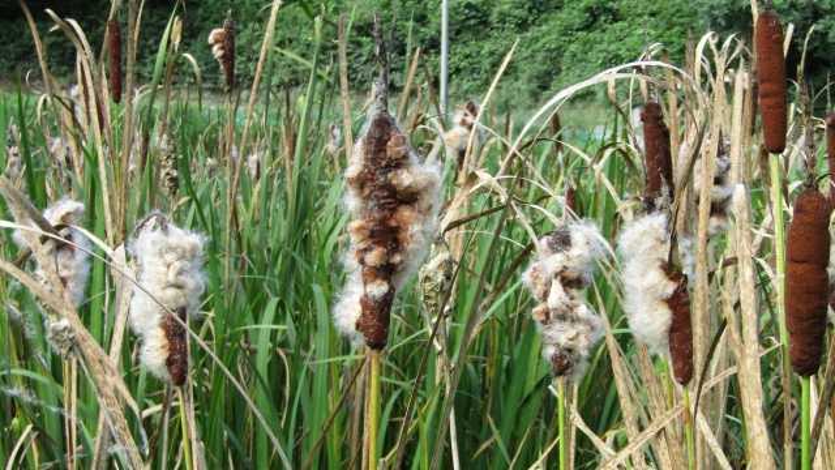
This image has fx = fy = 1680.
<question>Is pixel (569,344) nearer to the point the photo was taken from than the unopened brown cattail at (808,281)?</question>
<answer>No</answer>
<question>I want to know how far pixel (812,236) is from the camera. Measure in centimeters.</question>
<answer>138.9 cm</answer>
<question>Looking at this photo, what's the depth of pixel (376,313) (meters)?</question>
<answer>1.400 m</answer>
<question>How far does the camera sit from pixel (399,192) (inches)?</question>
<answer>54.1 in</answer>
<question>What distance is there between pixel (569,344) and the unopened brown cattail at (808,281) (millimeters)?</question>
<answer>326 mm</answer>
